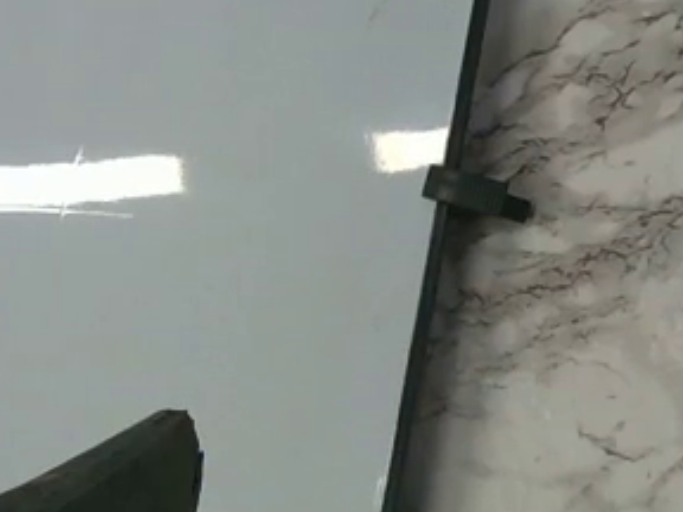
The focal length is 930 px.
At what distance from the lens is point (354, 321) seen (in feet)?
1.199

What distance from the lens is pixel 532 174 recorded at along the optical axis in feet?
1.175

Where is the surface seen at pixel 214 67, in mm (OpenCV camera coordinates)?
(-50, -76, 395)

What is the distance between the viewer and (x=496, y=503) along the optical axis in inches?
13.86

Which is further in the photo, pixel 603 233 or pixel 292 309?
pixel 292 309

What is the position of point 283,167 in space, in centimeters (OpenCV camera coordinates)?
(-2.2, -3.5, 38.1)

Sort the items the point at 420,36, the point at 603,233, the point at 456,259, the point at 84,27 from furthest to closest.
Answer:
1. the point at 84,27
2. the point at 456,259
3. the point at 420,36
4. the point at 603,233

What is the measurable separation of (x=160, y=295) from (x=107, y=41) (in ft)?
0.359

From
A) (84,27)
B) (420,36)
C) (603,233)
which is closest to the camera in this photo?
(603,233)

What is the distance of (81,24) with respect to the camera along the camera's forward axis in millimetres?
421

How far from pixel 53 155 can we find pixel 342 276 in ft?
0.466

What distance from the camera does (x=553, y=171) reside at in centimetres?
34.9

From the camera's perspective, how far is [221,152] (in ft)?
1.286

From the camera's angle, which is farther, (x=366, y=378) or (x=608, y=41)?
(x=366, y=378)

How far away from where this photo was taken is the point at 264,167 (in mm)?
384

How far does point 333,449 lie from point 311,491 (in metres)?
0.019

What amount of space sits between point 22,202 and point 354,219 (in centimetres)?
15.3

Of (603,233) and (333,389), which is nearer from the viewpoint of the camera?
(603,233)

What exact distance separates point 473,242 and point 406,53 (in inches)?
3.14

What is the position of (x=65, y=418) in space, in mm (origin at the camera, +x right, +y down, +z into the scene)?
(-115, 69, 415)

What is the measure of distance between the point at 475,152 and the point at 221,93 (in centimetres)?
10.5

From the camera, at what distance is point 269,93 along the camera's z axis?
385mm

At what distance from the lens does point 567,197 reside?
342 millimetres
